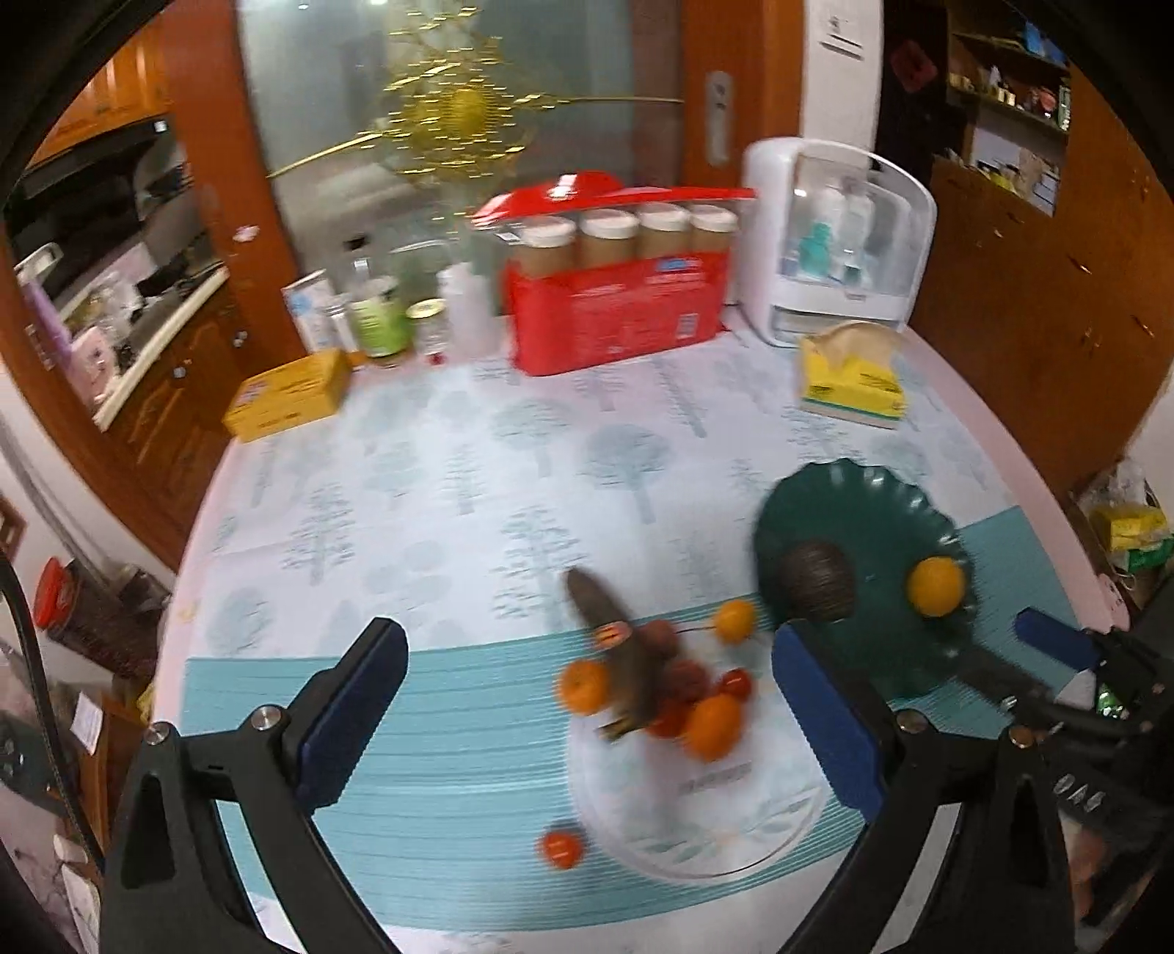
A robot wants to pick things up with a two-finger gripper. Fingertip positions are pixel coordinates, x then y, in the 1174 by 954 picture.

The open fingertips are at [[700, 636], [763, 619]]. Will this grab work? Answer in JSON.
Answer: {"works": false, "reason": "blocked"}

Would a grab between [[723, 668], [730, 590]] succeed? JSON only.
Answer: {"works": true}

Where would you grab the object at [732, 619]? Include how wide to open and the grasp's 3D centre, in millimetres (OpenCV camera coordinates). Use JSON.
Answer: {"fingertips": [[724, 597], [740, 660]], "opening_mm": 54, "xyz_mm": [114, 101, 325]}

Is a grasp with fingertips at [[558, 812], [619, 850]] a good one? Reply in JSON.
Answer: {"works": false, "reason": "slips"}

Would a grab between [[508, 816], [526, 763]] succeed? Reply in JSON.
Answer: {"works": false, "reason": "misses"}

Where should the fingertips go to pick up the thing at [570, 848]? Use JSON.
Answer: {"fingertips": [[532, 826], [592, 869]]}

